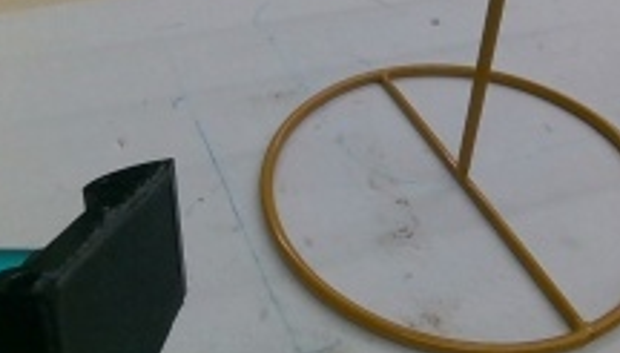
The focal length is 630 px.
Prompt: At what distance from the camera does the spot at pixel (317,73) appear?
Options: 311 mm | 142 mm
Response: 311 mm

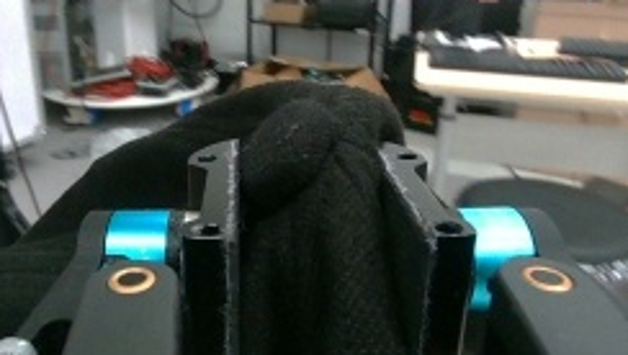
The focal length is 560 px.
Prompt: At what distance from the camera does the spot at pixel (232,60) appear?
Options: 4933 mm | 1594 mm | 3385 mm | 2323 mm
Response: 3385 mm

